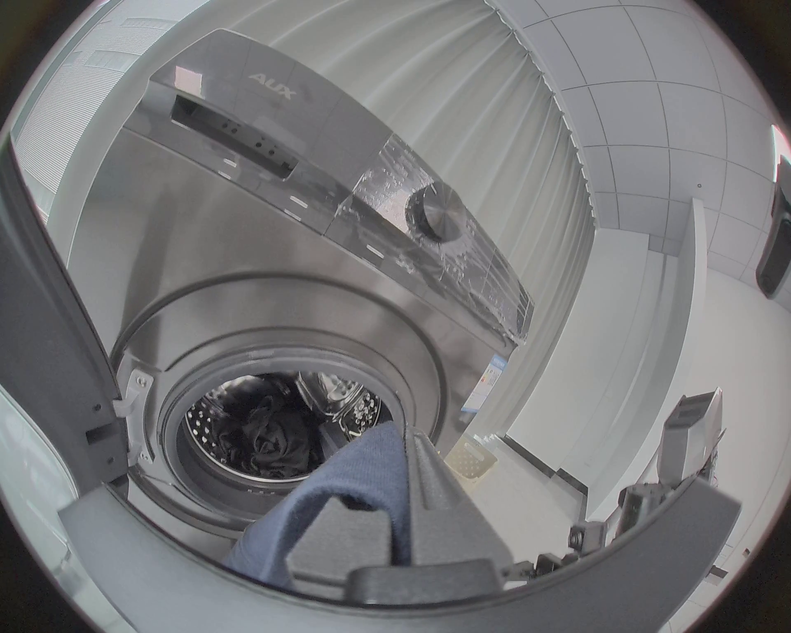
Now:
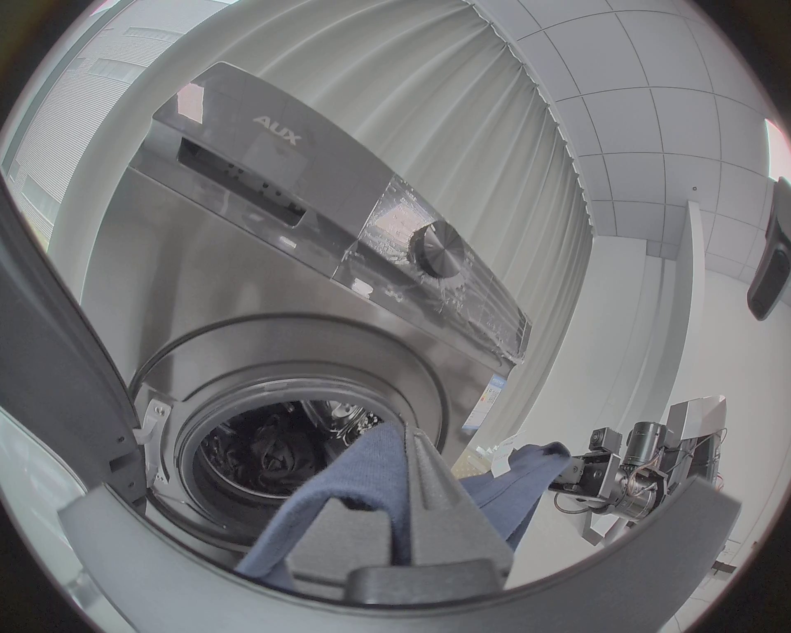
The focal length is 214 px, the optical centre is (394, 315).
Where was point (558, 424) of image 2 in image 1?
[557, 415]
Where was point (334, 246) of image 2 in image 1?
[327, 200]
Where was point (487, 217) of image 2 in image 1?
[489, 202]
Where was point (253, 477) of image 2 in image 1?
[245, 460]
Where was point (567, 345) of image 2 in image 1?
[566, 336]
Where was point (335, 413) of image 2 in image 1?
[331, 396]
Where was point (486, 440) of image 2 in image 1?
[483, 428]
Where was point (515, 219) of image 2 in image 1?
[517, 206]
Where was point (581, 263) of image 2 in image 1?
[583, 255]
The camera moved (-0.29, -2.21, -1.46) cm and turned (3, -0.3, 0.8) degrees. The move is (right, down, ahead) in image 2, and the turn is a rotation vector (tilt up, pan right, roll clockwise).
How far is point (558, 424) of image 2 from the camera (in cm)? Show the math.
Match in image 1: (557, 415)
Lens distortion: too large to triangulate
Depth by eye ≈ 170.1 cm
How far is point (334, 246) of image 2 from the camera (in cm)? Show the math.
Match in image 1: (327, 200)
Lens distortion: too large to triangulate
Depth by eye ≈ 16.6 cm
